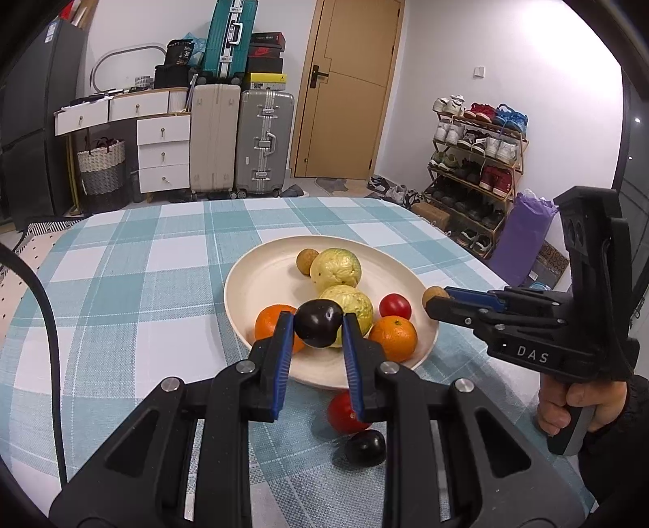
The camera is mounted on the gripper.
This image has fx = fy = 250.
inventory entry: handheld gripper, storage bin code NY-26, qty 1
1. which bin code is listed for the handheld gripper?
bin code NY-26
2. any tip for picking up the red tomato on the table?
grip it gently, don't squash it
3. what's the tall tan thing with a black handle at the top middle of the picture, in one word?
door
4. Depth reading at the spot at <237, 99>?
1.40 m
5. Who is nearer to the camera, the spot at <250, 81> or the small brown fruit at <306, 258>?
the small brown fruit at <306, 258>
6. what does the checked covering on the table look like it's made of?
it looks like woven fabric.
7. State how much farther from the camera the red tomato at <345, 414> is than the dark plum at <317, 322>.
0.02 m
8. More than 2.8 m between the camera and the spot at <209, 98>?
no
